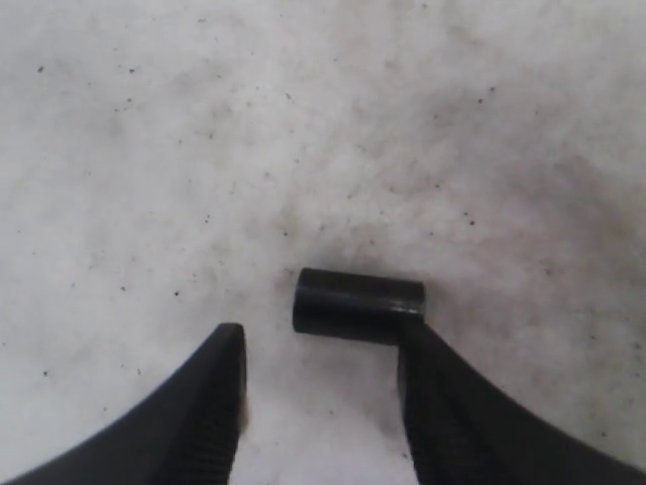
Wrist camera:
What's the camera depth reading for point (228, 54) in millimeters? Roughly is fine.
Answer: about 130 mm
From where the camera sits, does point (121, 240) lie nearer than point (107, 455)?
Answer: nope
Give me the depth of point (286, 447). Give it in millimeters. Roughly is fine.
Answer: about 155 mm
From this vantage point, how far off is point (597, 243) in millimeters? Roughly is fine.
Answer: about 128 mm
